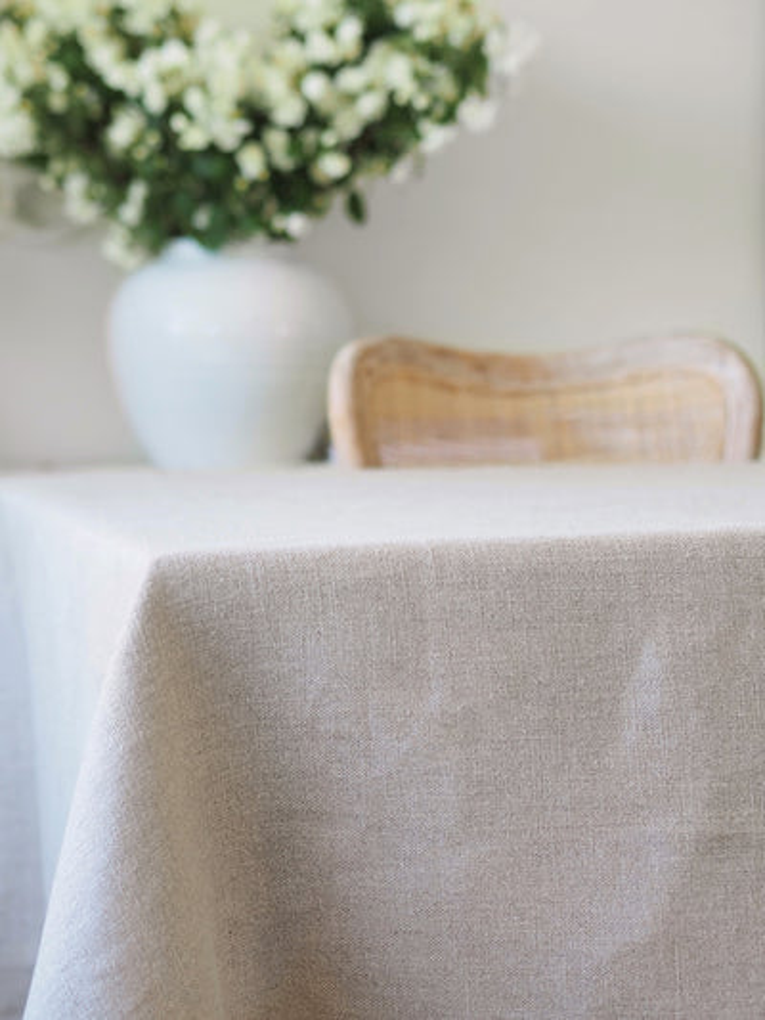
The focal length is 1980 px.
**Would the white ceramic vase make it through a 0.1 m-wide passage? Answer yes or no.**
No

**Longest side of the chair backrest — how long? Roughly is fine. Reply in plain English.**
0.5 m end to end.

**What distance is the chair backrest from the camera at? Roughly is fine. Reply in plain English.**
It's roughly 2.2 m from the lens.

